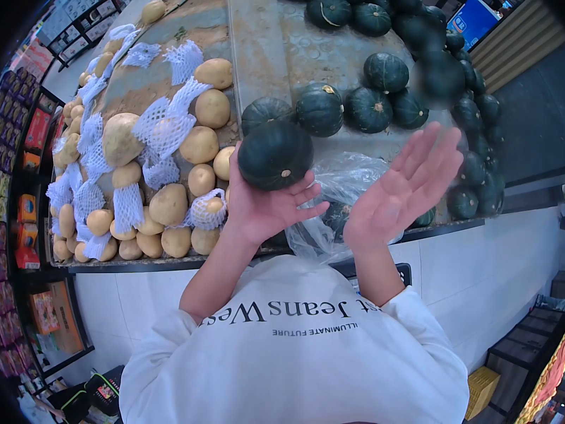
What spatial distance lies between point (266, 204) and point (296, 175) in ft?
0.204

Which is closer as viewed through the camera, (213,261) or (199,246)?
(213,261)

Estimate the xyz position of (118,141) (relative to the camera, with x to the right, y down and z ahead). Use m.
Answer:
(-0.297, -0.131, 0.294)

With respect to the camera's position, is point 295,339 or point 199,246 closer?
point 295,339

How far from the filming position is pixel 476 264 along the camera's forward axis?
141.4 cm

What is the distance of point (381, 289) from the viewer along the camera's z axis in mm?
276

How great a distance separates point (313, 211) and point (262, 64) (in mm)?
303

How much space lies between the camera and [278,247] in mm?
429

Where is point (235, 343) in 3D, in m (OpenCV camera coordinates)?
(-0.049, 0.130, 0.186)

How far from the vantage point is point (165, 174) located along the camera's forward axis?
39.5cm

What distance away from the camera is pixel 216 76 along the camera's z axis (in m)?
0.321

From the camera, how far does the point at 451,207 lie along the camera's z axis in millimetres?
477

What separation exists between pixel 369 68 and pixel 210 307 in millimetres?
501

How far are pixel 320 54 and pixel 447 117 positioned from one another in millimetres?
371

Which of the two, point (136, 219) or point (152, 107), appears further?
point (136, 219)

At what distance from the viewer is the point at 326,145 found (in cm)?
42.1

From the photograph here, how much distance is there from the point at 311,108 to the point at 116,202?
1.371ft

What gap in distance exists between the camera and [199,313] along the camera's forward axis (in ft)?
0.992

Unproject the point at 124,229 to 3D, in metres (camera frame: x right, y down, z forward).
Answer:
(-0.314, 0.029, 0.345)

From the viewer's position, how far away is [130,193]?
1.177 feet

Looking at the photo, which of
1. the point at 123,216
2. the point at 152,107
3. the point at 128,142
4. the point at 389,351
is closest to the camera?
the point at 389,351

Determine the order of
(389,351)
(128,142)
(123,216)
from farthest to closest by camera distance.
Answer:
(123,216) > (128,142) > (389,351)

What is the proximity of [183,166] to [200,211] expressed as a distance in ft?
0.451
